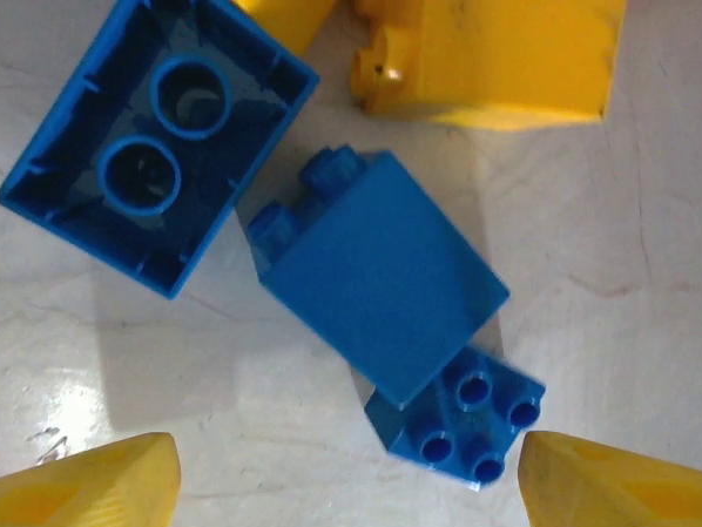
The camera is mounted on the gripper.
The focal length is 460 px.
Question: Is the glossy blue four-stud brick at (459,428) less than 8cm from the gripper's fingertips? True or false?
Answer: True.

